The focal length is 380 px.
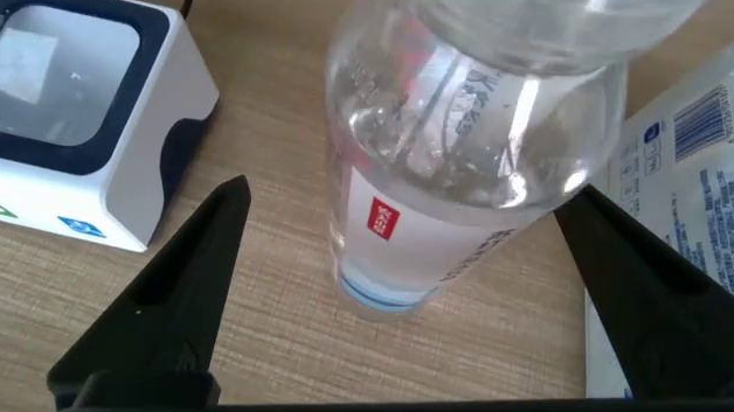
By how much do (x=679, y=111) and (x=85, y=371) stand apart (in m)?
0.237

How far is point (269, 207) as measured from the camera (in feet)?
0.725

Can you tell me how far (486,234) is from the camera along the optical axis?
0.227 feet

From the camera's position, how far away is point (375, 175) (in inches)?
2.53

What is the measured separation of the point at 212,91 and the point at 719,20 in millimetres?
426

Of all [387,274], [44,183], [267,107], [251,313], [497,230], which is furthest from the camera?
[267,107]

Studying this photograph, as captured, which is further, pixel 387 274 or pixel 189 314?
pixel 387 274

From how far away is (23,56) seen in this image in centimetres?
17.3

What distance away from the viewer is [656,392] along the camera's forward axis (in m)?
0.074

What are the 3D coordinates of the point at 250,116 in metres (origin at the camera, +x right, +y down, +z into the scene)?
(-0.075, -0.058, 0.245)

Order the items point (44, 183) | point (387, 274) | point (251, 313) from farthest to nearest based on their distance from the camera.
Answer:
point (251, 313) > point (44, 183) > point (387, 274)

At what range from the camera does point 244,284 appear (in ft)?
0.661

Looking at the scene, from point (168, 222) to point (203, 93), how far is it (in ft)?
0.246

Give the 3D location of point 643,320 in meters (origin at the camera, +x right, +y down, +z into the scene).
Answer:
(0.057, 0.024, 0.077)

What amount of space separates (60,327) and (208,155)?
0.375ft

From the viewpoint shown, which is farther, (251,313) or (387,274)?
(251,313)

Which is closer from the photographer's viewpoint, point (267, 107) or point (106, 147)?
point (106, 147)

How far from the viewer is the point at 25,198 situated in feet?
0.541

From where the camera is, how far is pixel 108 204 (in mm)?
160

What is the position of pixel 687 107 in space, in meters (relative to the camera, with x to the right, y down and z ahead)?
(0.148, -0.045, 0.173)

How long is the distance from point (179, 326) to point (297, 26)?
0.864ft

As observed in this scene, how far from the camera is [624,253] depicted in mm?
83

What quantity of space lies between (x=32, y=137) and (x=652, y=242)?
21.9 centimetres
